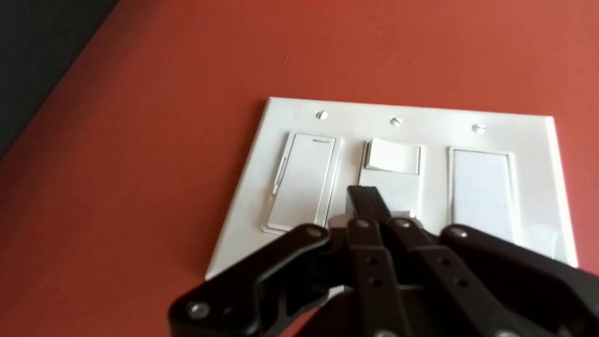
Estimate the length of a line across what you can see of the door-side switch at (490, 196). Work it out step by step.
True span ≈ 3.1 cm
Endpoints: (449, 196), (516, 196)
Apparent span = 516 − 449 = 67 px
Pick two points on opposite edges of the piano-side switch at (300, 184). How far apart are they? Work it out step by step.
True span ≈ 3.1 cm
Endpoints: (275, 179), (331, 191)
Apparent span = √((331 − 275)² + (191 − 179)²) = 57 px
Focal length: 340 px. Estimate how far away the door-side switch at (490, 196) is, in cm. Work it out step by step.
Depth = focal length × true span / apparent span = 340 × 3.1 / 67 = 15.7 cm
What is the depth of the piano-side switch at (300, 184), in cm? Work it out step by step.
Depth = focal length × true span / apparent span = 340 × 3.1 / 57 = 18.5 cm
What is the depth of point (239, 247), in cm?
17.1
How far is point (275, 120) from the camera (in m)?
0.208
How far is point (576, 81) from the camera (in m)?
0.200
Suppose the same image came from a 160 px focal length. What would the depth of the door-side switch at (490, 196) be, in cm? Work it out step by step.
Depth = focal length × true span / apparent span = 160 × 3.1 / 67 = 7.4 cm
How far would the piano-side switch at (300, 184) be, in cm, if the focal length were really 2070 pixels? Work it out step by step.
Depth = focal length × true span / apparent span = 2070 × 3.1 / 57 = 112.6 cm
